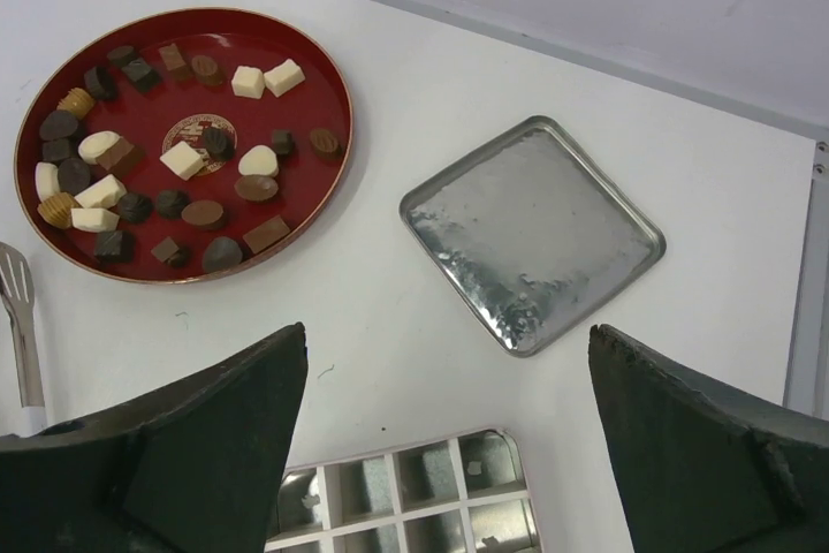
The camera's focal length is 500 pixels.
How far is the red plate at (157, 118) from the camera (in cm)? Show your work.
True span ≈ 29.4 cm
Edge pixels: (17, 145), (349, 145)
Span in pixels = 349 - 17 = 332 px
Depth = focal length · true span / span in pixels = 500 · 29.4 / 332 = 44.3 cm
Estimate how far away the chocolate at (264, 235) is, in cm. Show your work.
True span ≈ 3.7 cm
Edge pixels: (247, 246), (285, 223)
Span in pixels = √((285 - 247)² + (246 - 223)²) = 44 px
Depth = focal length · true span / span in pixels = 500 · 3.7 / 44 = 42.0 cm
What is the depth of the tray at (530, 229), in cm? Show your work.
True span ≈ 18.8 cm
Edge pixels: (473, 151), (595, 309)
Span in pixels = √((595 - 473)² + (309 - 151)²) = 200 px
Depth = focal length · true span / span in pixels = 500 · 18.8 / 200 = 47.0 cm
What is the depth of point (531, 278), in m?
0.441
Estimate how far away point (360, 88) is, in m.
0.509
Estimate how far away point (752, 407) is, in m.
0.085
